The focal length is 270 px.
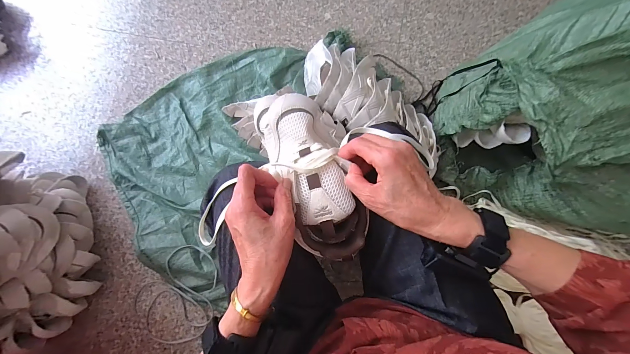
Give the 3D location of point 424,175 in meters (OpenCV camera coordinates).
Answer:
(0.114, -0.001, 0.282)

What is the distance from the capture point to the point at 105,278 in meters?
0.686

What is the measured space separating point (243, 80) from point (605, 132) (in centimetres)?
80.2

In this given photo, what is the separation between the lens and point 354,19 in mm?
801

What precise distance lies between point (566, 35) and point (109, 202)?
3.618 feet

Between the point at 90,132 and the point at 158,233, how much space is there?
35.0cm

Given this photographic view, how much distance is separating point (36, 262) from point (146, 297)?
244 mm

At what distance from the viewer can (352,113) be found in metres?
0.669

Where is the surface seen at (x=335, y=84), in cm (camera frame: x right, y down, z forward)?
(5.1, -22.8, 66.2)

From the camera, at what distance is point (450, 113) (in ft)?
2.159

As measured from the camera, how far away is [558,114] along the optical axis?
493 millimetres

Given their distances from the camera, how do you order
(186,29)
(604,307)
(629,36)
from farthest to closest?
(186,29) → (629,36) → (604,307)

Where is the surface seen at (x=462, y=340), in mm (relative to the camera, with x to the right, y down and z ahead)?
(136, 151, 248)

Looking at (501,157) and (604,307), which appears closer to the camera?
(604,307)

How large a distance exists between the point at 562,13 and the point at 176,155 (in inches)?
36.60

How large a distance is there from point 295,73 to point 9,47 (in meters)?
0.798

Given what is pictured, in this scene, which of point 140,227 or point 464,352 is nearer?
point 464,352

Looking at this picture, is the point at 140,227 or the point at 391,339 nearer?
the point at 391,339

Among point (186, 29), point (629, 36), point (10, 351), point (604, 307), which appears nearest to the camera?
point (604, 307)

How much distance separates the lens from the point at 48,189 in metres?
0.639

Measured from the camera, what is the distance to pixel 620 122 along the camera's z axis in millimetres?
464

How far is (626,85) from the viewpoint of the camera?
0.459 m

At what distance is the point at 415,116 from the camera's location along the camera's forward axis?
0.682 meters
